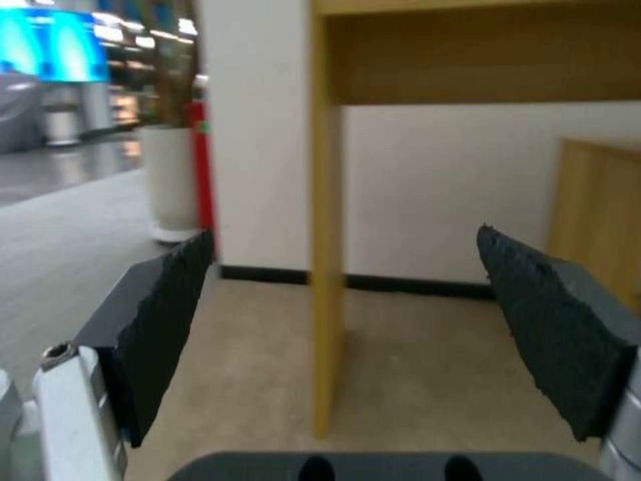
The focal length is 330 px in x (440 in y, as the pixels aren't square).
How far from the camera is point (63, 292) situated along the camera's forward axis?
1321 mm

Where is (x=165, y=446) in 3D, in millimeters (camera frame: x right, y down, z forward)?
(-350, 351, 722)

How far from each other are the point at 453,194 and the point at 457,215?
6.2 centimetres

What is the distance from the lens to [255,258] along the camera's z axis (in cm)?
132.9

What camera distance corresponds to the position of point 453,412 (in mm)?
777

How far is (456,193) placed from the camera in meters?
1.151

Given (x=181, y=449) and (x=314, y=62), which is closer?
(x=314, y=62)

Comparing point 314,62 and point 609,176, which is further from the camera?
point 609,176

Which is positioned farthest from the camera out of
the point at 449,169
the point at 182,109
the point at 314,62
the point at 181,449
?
the point at 182,109

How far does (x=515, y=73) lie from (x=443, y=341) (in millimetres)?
596

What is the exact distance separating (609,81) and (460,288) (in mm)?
647

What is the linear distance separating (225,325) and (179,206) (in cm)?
66.9

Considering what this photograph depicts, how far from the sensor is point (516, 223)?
113.8cm

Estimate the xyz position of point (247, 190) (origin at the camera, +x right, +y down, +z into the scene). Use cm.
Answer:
(-28.7, -14.9, 126.5)

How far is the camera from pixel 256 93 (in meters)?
1.167

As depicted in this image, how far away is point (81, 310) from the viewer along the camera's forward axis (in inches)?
47.33

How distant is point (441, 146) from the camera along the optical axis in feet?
3.683

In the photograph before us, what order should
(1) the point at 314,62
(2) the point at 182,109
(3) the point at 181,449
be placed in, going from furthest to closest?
(2) the point at 182,109
(3) the point at 181,449
(1) the point at 314,62

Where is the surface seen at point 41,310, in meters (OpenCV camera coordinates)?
(-1.058, 0.201, 1.206)

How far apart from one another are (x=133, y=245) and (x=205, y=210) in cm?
56.1

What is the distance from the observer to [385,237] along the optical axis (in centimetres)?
123.3

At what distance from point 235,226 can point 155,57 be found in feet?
2.601

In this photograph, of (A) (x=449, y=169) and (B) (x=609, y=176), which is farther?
(A) (x=449, y=169)
